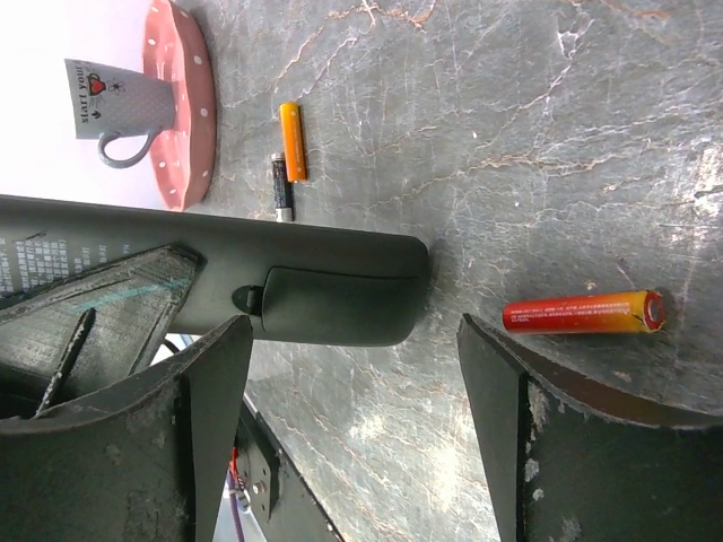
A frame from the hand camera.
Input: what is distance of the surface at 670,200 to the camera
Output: ~4.2 inches
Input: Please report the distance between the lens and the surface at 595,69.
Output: ~4.5 inches
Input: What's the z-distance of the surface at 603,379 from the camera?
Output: ~4.9 inches
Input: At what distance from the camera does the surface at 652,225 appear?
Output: ~4.3 inches
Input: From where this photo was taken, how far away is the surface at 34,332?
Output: ~5.5 inches
